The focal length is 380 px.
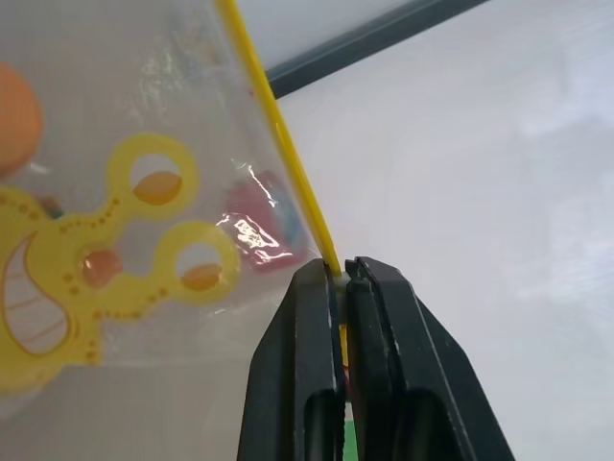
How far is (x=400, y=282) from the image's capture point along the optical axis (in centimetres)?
7.5

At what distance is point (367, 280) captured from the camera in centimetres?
8.0

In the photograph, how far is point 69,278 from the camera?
13.2 centimetres

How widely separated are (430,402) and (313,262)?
0.039 m

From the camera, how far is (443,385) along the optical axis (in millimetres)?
58

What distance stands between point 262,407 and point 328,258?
0.167 feet

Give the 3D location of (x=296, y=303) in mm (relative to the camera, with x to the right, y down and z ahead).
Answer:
(-1, 14, 72)

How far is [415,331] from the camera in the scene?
0.215 ft

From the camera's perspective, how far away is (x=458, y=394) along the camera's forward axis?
57 mm

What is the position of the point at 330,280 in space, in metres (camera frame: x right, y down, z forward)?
(0.006, 0.011, 0.083)

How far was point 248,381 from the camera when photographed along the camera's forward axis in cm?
6.1

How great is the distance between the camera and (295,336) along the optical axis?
66 mm

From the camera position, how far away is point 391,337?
0.218 ft

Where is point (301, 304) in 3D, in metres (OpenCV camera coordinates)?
(0.000, 0.014, 0.072)
